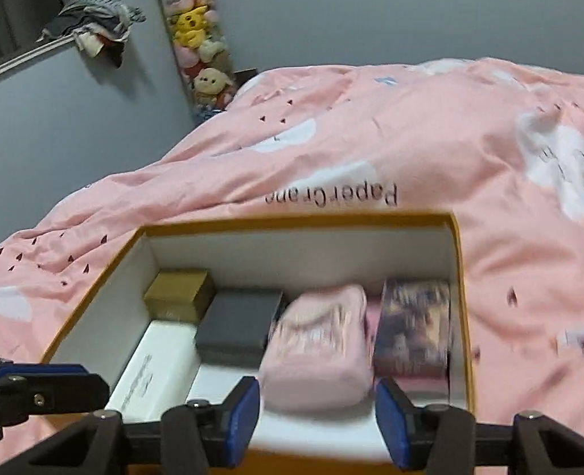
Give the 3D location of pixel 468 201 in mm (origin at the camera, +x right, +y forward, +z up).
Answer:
(199, 458, 45)

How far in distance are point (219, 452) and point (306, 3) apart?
206.6 cm

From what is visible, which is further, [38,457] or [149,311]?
[149,311]

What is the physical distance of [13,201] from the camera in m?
1.281

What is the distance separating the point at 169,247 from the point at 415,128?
32.8 centimetres

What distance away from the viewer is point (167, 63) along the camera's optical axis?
6.493ft

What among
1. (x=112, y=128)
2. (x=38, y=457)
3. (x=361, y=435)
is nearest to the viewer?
(x=38, y=457)

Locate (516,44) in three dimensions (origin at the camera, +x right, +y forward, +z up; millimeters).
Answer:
(959, 1559, 883)

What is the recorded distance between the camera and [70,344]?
306 millimetres

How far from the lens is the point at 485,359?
0.300 metres

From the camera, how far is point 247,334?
0.371 m

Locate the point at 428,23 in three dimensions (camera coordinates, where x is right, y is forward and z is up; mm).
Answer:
(583, 1670, 972)

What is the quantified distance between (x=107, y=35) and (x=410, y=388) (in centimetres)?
170.7

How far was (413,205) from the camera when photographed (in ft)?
1.588

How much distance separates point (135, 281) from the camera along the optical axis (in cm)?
39.9

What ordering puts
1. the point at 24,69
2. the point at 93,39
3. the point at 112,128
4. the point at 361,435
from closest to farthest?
1. the point at 361,435
2. the point at 24,69
3. the point at 93,39
4. the point at 112,128

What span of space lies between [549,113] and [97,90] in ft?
5.464

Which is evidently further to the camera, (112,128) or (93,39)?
(112,128)

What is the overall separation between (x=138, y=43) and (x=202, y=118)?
1.770 ft

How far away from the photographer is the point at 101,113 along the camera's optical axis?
163.7cm

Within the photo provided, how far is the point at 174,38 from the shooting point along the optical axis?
1.922m

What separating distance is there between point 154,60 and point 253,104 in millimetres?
1250

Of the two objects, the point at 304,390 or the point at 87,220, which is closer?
the point at 304,390
